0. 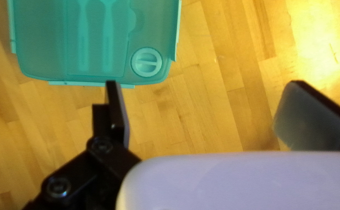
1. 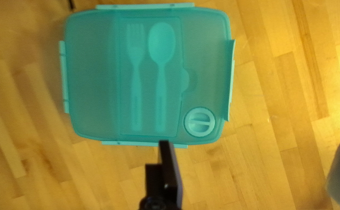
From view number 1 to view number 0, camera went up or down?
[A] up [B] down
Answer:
[B]
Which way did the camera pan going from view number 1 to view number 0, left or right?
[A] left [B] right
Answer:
[B]
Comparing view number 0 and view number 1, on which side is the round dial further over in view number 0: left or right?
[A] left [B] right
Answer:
[A]
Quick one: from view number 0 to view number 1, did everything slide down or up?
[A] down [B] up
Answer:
[A]
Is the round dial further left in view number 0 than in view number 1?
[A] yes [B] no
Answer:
[A]
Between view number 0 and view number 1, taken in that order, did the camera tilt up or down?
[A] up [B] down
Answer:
[A]
